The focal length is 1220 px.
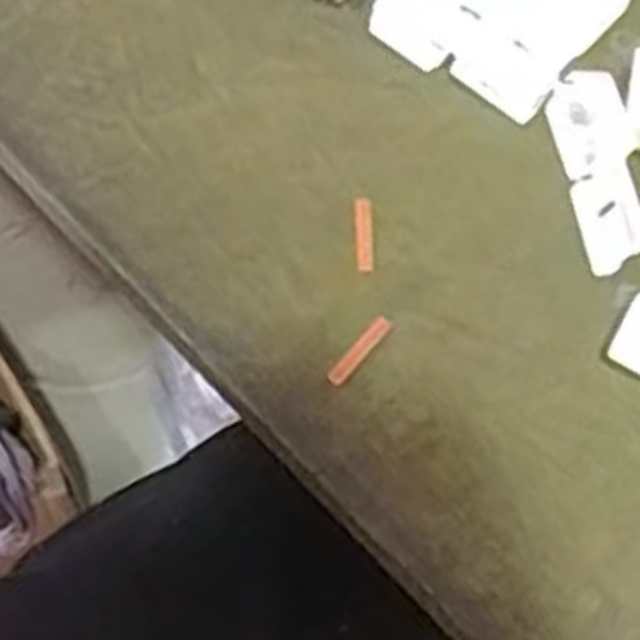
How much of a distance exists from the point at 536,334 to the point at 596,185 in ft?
0.148

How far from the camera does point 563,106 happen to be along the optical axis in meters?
0.338

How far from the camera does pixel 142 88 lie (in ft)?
1.136

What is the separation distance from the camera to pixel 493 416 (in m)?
0.304

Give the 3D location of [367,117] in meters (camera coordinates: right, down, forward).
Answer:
(0.013, -0.057, 0.344)

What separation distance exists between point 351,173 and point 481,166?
36 mm

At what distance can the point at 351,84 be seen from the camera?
34.9 centimetres

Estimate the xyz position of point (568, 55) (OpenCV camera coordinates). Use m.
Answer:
(0.071, -0.076, 0.346)

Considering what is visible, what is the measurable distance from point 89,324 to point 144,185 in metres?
0.765

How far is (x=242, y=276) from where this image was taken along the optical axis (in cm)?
32.0

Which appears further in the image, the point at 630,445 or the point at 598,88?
the point at 598,88

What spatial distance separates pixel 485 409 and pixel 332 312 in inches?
1.81

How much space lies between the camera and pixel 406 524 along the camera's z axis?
291 mm

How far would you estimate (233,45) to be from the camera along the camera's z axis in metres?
0.353

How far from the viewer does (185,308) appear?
31.4 centimetres

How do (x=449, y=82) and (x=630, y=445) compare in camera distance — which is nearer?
(x=630, y=445)

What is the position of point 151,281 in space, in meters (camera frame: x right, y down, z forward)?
(-0.044, -0.010, 0.317)

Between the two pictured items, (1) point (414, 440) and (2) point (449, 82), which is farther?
(2) point (449, 82)

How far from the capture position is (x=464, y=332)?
1.033ft

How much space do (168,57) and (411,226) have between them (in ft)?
0.292

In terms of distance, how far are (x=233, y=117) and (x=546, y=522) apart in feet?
0.458
